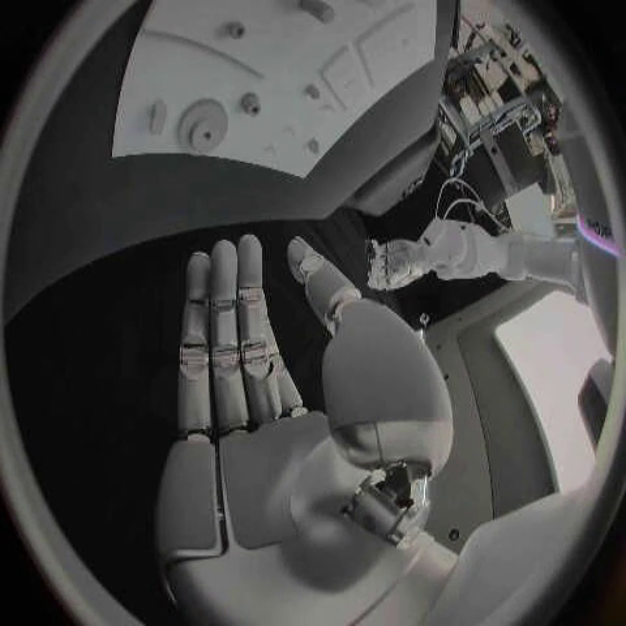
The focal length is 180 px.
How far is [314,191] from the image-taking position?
52.0 centimetres

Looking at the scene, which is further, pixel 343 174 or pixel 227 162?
pixel 343 174

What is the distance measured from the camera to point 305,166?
14.13 inches

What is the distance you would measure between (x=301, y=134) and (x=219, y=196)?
0.17 metres

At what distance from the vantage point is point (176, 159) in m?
0.15

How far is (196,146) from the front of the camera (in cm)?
14.0

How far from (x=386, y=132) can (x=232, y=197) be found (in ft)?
1.52

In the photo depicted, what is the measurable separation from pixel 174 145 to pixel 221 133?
0.06m

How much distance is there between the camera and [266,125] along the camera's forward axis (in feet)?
0.65

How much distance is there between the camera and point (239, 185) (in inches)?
11.26

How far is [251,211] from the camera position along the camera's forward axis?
39.6cm

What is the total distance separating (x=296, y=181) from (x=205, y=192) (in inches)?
9.55

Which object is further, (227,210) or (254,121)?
(227,210)

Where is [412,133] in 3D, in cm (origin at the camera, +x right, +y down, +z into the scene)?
(39.4, -53.6, 45.8)

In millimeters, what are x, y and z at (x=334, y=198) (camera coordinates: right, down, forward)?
(116, -392, 697)

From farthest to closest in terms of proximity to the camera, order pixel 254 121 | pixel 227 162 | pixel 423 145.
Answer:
pixel 423 145, pixel 227 162, pixel 254 121

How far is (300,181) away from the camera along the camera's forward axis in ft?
1.36

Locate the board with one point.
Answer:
[170, 78]
